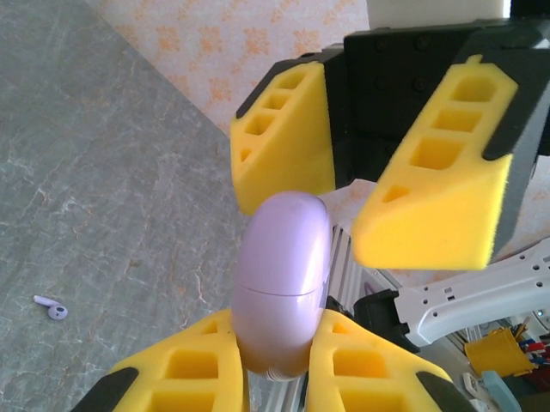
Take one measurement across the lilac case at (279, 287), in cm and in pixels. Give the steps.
Actual span ≈ 4.1 cm
Edge pixels: (267, 372), (293, 192)
Span in pixels = sqrt((293 - 267)^2 + (372 - 192)^2) = 182 px
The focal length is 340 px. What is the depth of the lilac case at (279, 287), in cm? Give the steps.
Depth = focal length * actual span / span in pixels = 340 * 4.1 / 182 = 7.7 cm
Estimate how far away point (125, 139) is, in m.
0.497
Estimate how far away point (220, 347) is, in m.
0.070
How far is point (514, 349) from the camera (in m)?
0.725
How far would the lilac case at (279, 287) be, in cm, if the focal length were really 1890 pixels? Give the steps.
Depth = focal length * actual span / span in pixels = 1890 * 4.1 / 182 = 42.6 cm
